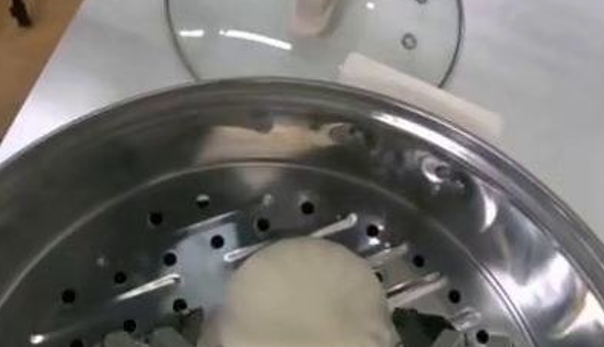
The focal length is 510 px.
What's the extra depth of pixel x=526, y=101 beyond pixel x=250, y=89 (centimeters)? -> 28.4 cm
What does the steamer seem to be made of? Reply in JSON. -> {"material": "metal"}
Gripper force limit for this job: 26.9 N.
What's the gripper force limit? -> 26.9 N
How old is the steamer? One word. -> Unknown
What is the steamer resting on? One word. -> Table
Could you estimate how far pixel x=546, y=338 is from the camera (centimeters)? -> 22.8 cm
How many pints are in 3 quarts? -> 6 pints
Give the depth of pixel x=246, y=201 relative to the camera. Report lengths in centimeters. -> 25.6 cm
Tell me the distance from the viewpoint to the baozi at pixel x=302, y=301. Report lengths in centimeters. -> 23.3 cm
